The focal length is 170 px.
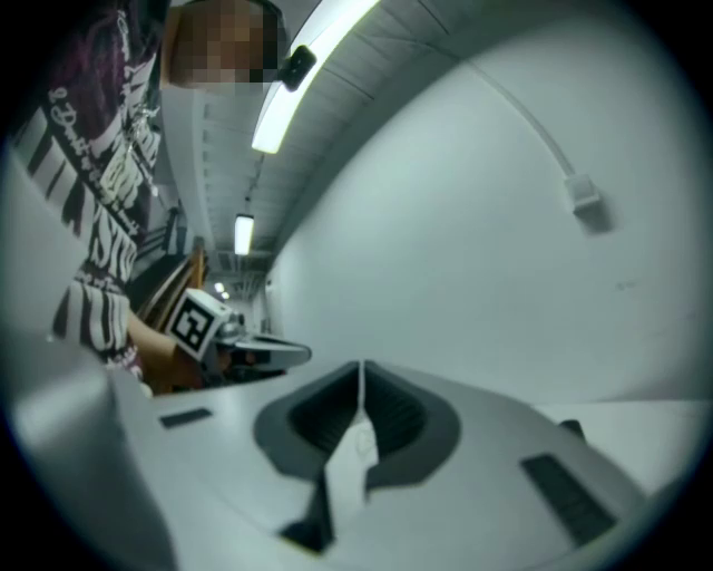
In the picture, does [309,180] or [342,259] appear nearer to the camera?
[342,259]

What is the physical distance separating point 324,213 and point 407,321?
1093 mm

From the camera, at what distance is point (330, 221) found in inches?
49.12

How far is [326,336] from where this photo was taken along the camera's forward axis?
4.172 ft

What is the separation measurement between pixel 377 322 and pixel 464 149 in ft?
2.82

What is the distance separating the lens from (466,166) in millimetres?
486

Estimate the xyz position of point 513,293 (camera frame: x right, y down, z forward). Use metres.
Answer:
(0.457, 0.036, 0.399)

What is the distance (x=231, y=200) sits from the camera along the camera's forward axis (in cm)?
165.1

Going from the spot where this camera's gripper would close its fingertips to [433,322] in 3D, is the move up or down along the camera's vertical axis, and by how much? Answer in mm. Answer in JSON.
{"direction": "down", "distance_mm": 105}

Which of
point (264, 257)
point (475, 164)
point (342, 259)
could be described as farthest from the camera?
point (264, 257)

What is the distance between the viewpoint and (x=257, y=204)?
1872 mm

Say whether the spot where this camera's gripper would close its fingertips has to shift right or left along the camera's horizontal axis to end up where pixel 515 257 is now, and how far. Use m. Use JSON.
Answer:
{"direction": "right", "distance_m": 0.470}

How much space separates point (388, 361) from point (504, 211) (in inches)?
30.98

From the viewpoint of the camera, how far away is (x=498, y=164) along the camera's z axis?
0.40m

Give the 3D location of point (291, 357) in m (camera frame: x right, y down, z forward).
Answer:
(-0.093, 0.103, 0.207)

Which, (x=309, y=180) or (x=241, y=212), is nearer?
(x=309, y=180)

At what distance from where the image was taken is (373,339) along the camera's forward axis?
0.87 m

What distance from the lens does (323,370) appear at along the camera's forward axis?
1.33 m

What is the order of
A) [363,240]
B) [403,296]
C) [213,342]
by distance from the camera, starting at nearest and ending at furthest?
[213,342] < [403,296] < [363,240]

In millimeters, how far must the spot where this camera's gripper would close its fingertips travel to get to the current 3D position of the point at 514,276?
555

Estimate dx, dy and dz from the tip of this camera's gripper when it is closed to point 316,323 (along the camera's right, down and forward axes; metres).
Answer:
(-0.367, 0.313, 1.301)

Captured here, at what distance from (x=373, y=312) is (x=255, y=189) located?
1.90m

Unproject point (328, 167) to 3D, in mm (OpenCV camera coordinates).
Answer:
(-285, -1016, 1315)

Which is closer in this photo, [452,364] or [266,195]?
[452,364]

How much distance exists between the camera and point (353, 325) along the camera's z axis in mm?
1005

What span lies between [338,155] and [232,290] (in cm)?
491.3

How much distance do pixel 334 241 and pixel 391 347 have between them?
812 millimetres
